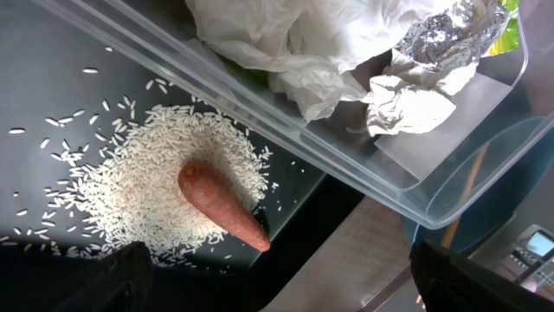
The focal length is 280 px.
I'm aiming for the carrot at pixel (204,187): left or right from here?
[a] right
[b] left
Answer:
b
How much further along its pointing direction must the tool tip go to reach the level of the carrot?
[a] 0.116 m
[b] 0.082 m
Answer:
b
